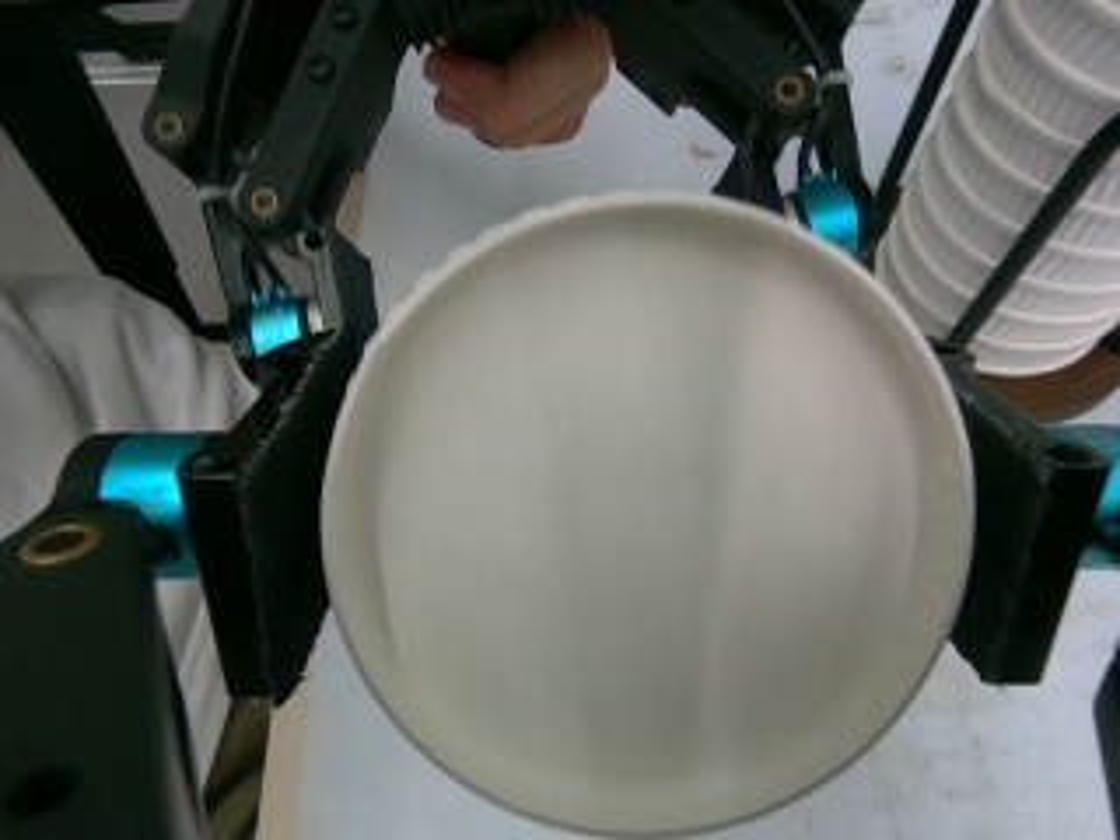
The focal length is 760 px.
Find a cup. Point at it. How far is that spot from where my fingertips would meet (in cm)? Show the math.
Where the fingertips would meet: pixel (606, 463), depth ≈ 11.2 cm
Cup: pixel (645, 509), depth ≈ 8.1 cm
Ahead = object depth − fingertip depth = 8.1 − 11.2 = -3.1 cm
Right of the fingertips ≈ 0.2 cm
Down from the fingertips ≈ 0.3 cm
Straight-line distance = √(ahead² + right² + down²) = √((-3.1)² + 0.2² + 0.3²) = 3.1 cm
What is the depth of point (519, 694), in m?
0.085
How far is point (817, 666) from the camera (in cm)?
8.2
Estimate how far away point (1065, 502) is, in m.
0.074
